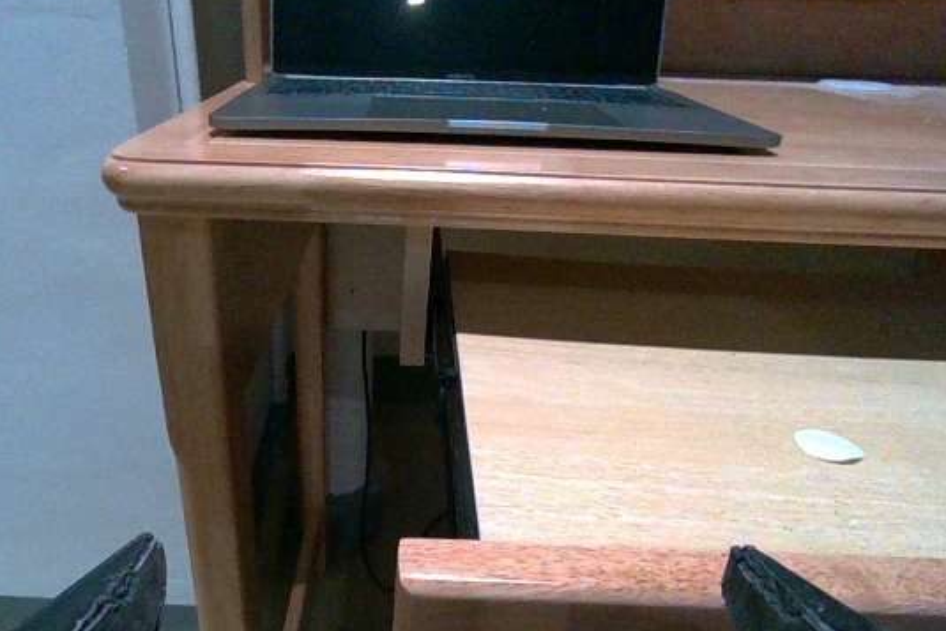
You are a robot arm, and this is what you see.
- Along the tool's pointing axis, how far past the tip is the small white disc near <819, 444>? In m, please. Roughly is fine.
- approx. 0.16 meters
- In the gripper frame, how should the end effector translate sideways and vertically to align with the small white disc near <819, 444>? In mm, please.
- right 165 millimeters and down 78 millimeters
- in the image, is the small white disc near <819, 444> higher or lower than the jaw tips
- higher
